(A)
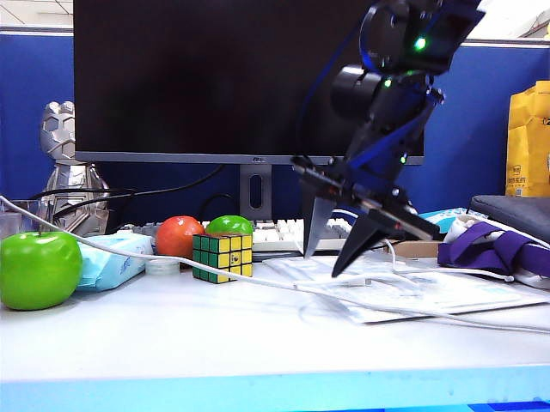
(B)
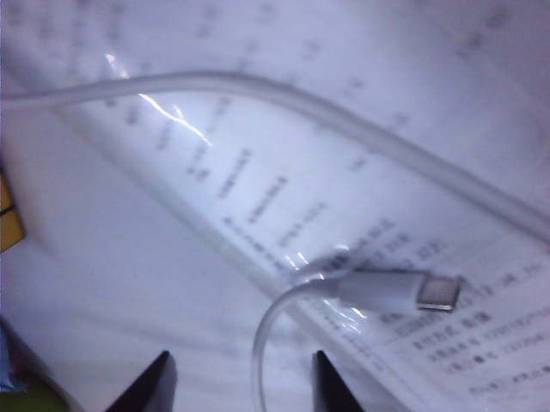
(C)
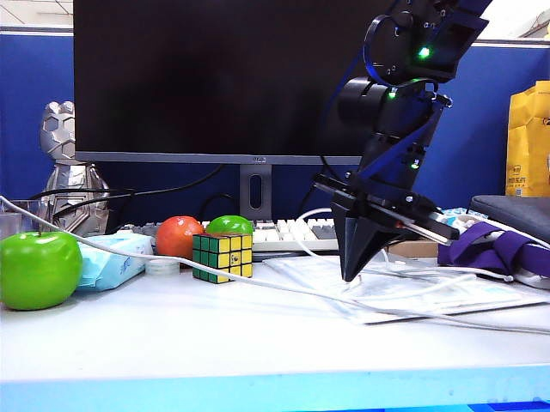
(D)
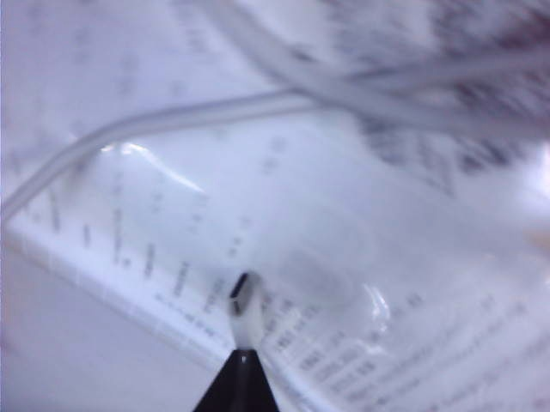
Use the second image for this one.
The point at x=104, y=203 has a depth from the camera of 145 mm.
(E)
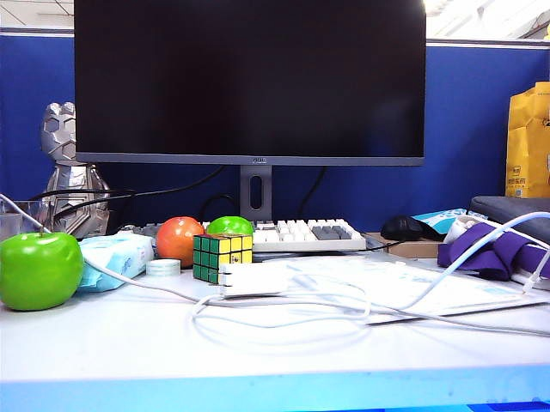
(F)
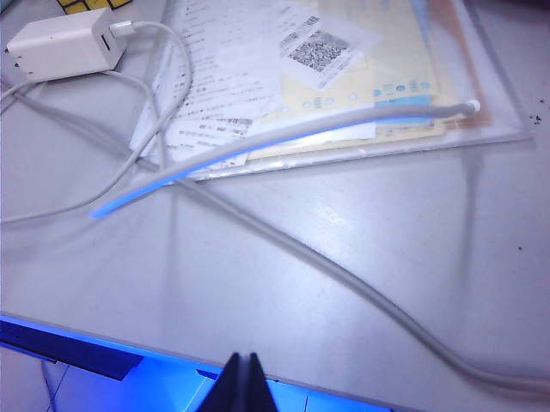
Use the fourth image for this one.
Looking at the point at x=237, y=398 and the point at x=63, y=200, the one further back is the point at x=63, y=200.
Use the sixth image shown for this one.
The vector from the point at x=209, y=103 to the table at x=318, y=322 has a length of 148 mm.
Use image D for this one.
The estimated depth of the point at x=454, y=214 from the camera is 72 mm.
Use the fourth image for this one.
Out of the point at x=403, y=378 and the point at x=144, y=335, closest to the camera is the point at x=403, y=378.
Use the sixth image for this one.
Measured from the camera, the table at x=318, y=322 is 165 mm away.
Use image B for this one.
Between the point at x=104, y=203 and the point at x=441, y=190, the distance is 118 mm.
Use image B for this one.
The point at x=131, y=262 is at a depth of 158 mm.
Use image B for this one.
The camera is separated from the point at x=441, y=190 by 80 mm.
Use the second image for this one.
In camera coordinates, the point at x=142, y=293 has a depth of 166 mm.
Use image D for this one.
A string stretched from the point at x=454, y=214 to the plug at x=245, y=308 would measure 52 mm.
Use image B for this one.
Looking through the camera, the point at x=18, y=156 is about 157 mm away.
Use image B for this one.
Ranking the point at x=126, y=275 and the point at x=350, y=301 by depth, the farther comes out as the point at x=126, y=275.
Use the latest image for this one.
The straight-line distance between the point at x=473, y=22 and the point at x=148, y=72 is 218 mm.
